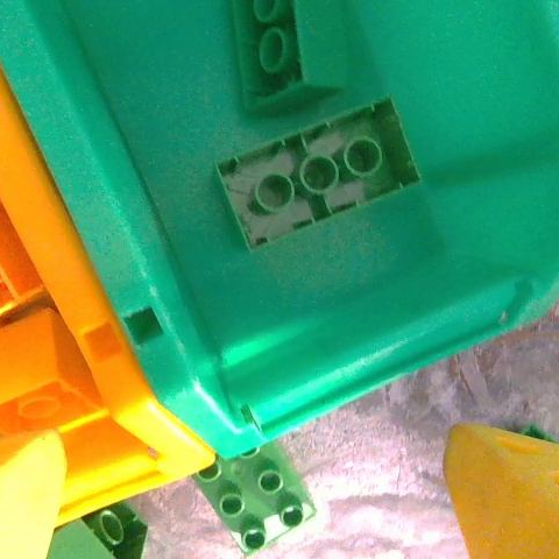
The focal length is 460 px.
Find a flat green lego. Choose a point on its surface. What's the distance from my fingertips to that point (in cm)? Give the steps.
Where the fingertips would meet: pixel (253, 452), depth: about 9.3 cm
Flat green lego: pixel (255, 495), depth: about 16.6 cm
Forward = object depth - fingertip depth = 16.6 - 9.3 = 7.3 cm
Right of the fingertips: about 0.2 cm
Down from the fingertips: about 4.3 cm
Straight-line distance = sqrt(forward^2 + right^2 + down^2) = sqrt(7.3^2 + 0.2^2 + 4.3^2) = 8.5 cm
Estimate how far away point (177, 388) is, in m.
0.098
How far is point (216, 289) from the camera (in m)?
0.173
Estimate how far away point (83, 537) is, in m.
0.151
